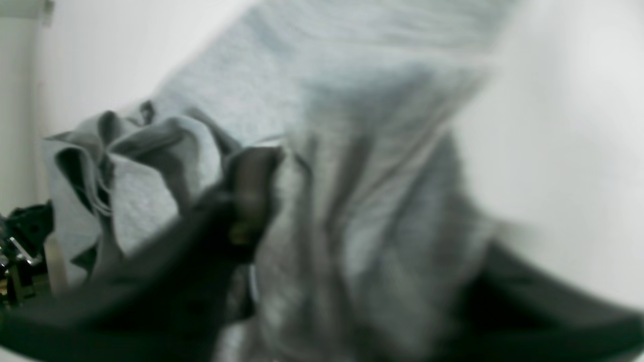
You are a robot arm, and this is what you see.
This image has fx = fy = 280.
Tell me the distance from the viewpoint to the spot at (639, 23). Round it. Depth: 3 inches.
